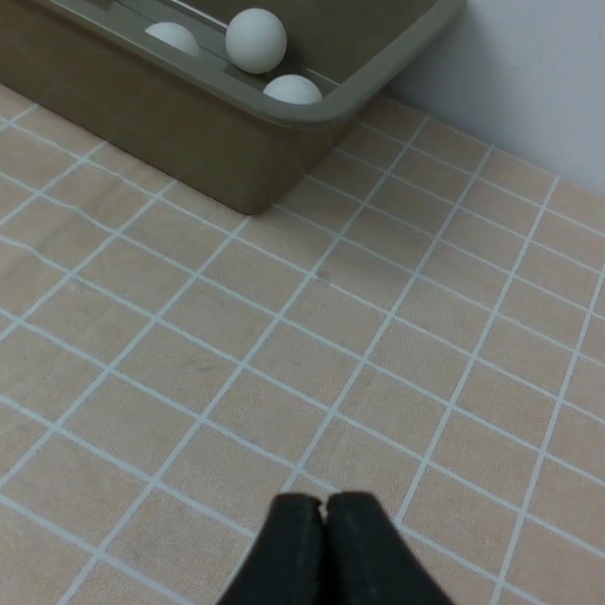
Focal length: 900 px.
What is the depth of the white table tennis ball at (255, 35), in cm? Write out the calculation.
True size ≈ 4.1 cm
Opposite edges: (255, 8), (255, 74)
Size in the image = 74 − 8 = 66 px
Depth = focal length × true size ÷ size in the image = 900 × 4.1 ÷ 66 = 55.9 cm
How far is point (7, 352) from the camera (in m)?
0.398
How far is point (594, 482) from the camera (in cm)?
42.8
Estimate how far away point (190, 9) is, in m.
0.644
